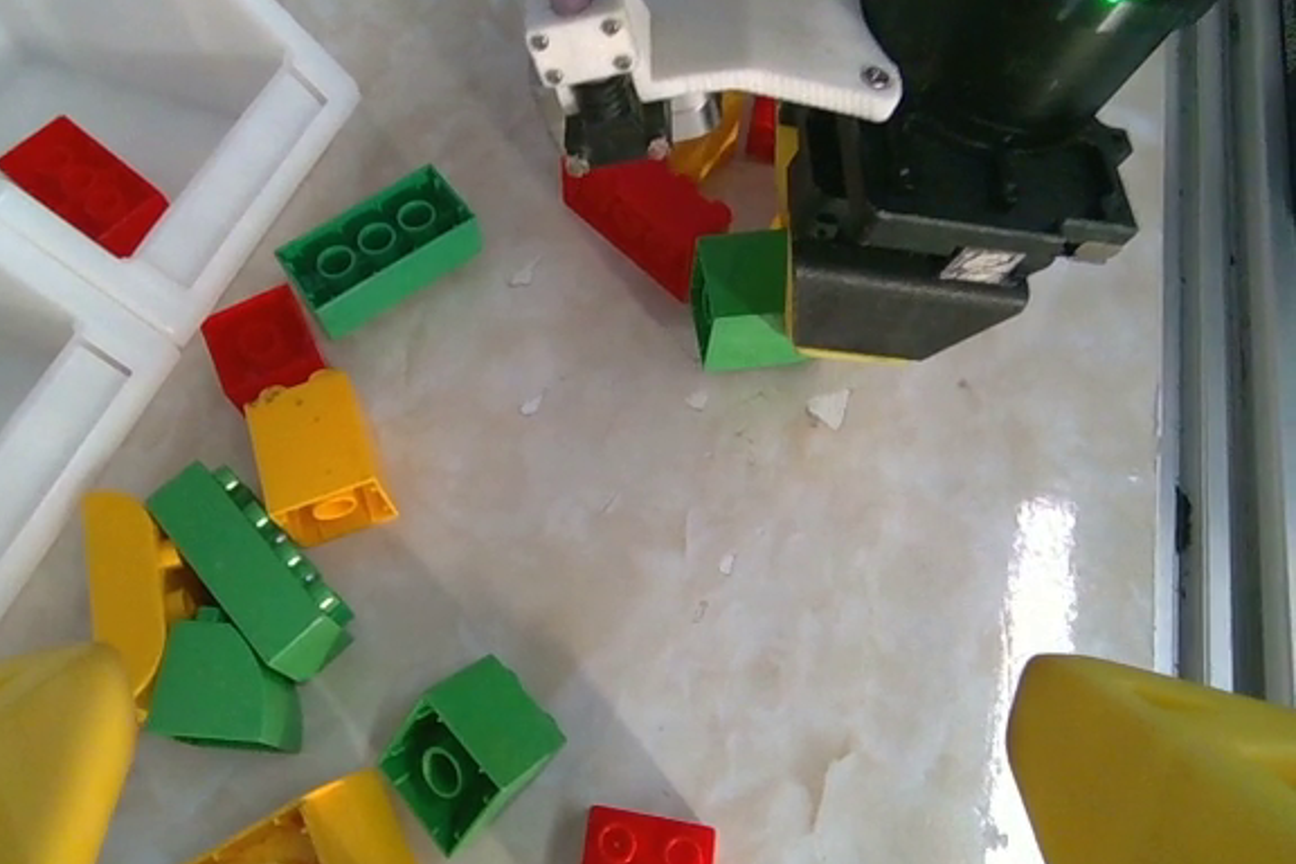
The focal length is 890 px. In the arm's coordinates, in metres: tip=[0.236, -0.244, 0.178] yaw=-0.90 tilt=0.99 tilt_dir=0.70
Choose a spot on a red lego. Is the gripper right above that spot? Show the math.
Red lego: at (644, 860)
Going straight down, the gripper lands at: (593, 812)
Gap right in the picture ≈ 0.012 m
Gap up in the picture ≈ -0.011 m
Picture right, in the arm's axes = (cos(yaw), sin(yaw)) = (cos(-0.90), sin(-0.90)) = (0.622, -0.783)
Picture up, in the arm's axes = (-sin(yaw), cos(yaw)) = (0.783, 0.622)
Move = gap right × picture right + gap up × picture up = 0.012 × (0.622, -0.783) + (-0.011) × (0.783, 0.622) = (-0.001, -0.016) m
New position = tip + move = (0.236, -0.244) + (-0.001, -0.016) = (0.235, -0.260) m
Distance to move = √((-0.001)² + (-0.016)²) = 0.016 m
Lined up (within 0.02 m)? 0.016 < 0.02, so yes
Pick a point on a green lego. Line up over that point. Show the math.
Green lego: at (473, 739)
Going straight down, the gripper lands at: (593, 812)
Gap right in the picture ≈ -0.029 m
Gap up in the picture ≈ 0.015 m
Picture right, in the arm's axes = (cos(yaw), sin(yaw)) = (cos(-0.90), sin(-0.90)) = (0.622, -0.783)
Picture up, in the arm's axes = (-sin(yaw), cos(yaw)) = (0.783, 0.622)
Move = gap right × picture right + gap up × picture up = -0.029 × (0.622, -0.783) + 0.015 × (0.783, 0.622) = (-0.006, 0.032) m
New position = tip + move = (0.236, -0.244) + (-0.006, 0.032) = (0.230, -0.212) m
Distance to move = √((-0.006)² + 0.032²) = 0.033 m
Lined up before moving (within 0.02 m)? 0.033 ≥ 0.02, so no
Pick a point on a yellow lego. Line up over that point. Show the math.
Yellow lego: at (313, 444)
Going straight down, the gripper lands at: (593, 812)
Gap right in the picture ≈ -0.080 m
Gap up in the picture ≈ 0.095 m
Picture right, in the arm's axes = (cos(yaw), sin(yaw)) = (cos(-0.90), sin(-0.90)) = (0.622, -0.783)
Picture up, in the arm's axes = (-sin(yaw), cos(yaw)) = (0.783, 0.622)
Move = gap right × picture right + gap up × picture up = -0.080 × (0.622, -0.783) + 0.095 × (0.783, 0.622) = (0.025, 0.122) m
New position = tip + move = (0.236, -0.244) + (0.025, 0.122) = (0.261, -0.122) m
Distance to move = √(0.025² + 0.122²) = 0.125 m
Lined up before moving (within 0.02 m)? 0.125 ≥ 0.02, so no
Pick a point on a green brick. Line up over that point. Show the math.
Green brick: at (253, 570)
Going straight down, the gripper lands at: (593, 812)
Gap right in the picture ≈ -0.092 m
Gap up in the picture ≈ 0.058 m
Picture right, in the arm's axes = (cos(yaw), sin(yaw)) = (cos(-0.90), sin(-0.90)) = (0.622, -0.783)
Picture up, in the arm's axes = (-sin(yaw), cos(yaw)) = (0.783, 0.622)
Move = gap right × picture right + gap up × picture up = -0.092 × (0.622, -0.783) + 0.058 × (0.783, 0.622) = (-0.012, 0.108) m
New position = tip + move = (0.236, -0.244) + (-0.012, 0.108) = (0.224, -0.136) m
Distance to move = √((-0.012)² + 0.108²) = 0.109 m
Lined up before moving (within 0.02 m)? 0.109 ≥ 0.02, so no
